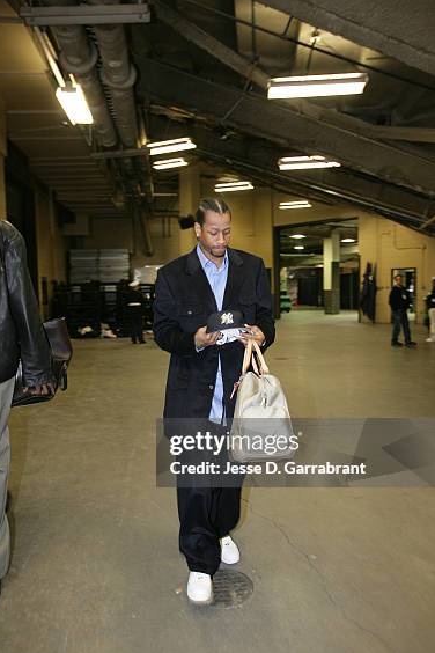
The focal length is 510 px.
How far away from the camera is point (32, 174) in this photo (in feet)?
36.4

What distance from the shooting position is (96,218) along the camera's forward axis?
17.2 meters

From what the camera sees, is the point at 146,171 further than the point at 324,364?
Yes

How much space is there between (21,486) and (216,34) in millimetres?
7012

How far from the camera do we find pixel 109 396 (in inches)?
224

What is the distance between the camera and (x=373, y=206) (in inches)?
478

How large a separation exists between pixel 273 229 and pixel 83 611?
57.2 feet

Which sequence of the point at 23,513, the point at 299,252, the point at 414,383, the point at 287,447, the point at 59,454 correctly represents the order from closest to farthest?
the point at 287,447, the point at 23,513, the point at 59,454, the point at 414,383, the point at 299,252

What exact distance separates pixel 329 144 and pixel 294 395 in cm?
448

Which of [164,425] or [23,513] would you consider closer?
[164,425]

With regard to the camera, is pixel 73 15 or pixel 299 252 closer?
pixel 73 15

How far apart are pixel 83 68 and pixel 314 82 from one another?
270cm

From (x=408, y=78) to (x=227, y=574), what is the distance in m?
8.30

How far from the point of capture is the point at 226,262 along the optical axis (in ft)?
6.91

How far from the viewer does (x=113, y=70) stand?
5488 millimetres

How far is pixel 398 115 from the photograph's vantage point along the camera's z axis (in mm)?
9416

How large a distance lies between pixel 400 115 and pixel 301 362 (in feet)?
16.6

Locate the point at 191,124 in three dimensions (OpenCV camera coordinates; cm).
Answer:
(-56, -432, 1090)

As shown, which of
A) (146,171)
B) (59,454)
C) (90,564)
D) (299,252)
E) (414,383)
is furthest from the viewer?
(299,252)

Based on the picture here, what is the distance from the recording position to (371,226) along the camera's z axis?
16.9 meters

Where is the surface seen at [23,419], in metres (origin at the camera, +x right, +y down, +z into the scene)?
(-1.81, 0.87, 4.68)

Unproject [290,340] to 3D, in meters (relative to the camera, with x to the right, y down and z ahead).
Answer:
(1.65, 0.33, 11.40)

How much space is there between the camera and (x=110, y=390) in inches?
236
